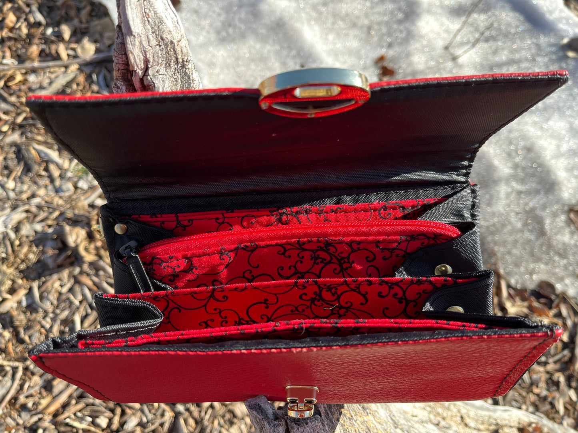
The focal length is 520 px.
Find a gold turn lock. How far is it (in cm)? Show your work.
Pixel: (301, 400)
Edges: (297, 417), (305, 386)
Span in pixels = √((305 − 297)² + (417 − 386)²) = 32 px
Physical span ≈ 1.4 cm
Depth = focal length × physical span ÷ span in pixels = 520 × 1.4 ÷ 32 = 22.8 cm
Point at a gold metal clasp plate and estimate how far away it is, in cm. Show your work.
Pixel: (313, 92)
Edges: (259, 98), (369, 88)
Span in pixels = √((369 − 259)² + (98 − 88)²) = 110 px
Physical span ≈ 3.7 cm
Depth = focal length × physical span ÷ span in pixels = 520 × 3.7 ÷ 110 = 17.5 cm
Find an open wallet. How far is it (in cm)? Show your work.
Pixel: (294, 242)
Edges: (108, 246), (476, 238)
Span in pixels = √((476 − 108)² + (246 − 238)²) = 368 px
Physical span ≈ 14.7 cm
Depth = focal length × physical span ÷ span in pixels = 520 × 14.7 ÷ 368 = 20.8 cm
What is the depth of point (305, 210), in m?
0.23
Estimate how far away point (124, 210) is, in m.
0.23
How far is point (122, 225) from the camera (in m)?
0.22
